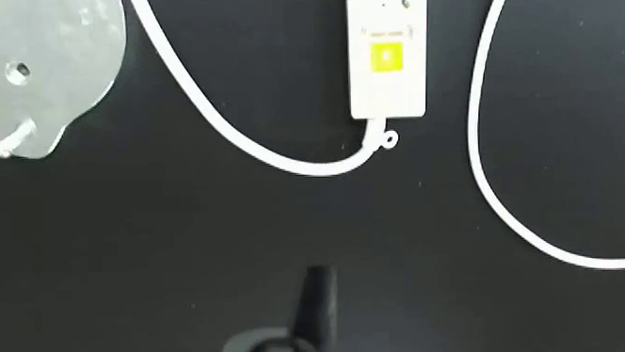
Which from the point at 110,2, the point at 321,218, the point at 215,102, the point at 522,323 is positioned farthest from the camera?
the point at 522,323

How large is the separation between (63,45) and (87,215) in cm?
13.1

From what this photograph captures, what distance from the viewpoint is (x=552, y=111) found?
1.624 feet

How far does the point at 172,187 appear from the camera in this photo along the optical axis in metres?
0.52

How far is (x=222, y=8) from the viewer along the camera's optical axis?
47.4cm

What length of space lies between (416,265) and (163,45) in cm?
25.0

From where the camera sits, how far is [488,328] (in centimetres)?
56.6

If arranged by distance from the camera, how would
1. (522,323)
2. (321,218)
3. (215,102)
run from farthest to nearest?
(522,323) → (321,218) → (215,102)

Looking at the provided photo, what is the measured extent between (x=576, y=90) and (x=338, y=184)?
18.7cm

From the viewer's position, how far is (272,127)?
0.50 metres

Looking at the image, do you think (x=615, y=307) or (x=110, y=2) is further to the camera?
(x=615, y=307)

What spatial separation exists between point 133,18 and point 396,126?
19.2 centimetres

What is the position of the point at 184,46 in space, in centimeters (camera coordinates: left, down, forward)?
(8.5, -8.7, 48.4)

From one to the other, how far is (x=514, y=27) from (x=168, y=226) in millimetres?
292

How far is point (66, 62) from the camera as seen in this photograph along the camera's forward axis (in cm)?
47.0

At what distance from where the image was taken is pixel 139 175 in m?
0.52

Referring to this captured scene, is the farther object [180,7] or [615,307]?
[615,307]

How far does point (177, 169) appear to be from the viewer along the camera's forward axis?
0.52 meters

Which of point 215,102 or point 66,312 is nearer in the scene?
point 215,102

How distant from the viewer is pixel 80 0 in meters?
0.46

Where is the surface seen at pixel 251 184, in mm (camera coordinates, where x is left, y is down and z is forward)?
(44, 7, 520)

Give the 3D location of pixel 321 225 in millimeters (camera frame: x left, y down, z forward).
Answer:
(-7, 38, 532)

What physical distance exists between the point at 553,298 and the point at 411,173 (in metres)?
0.17
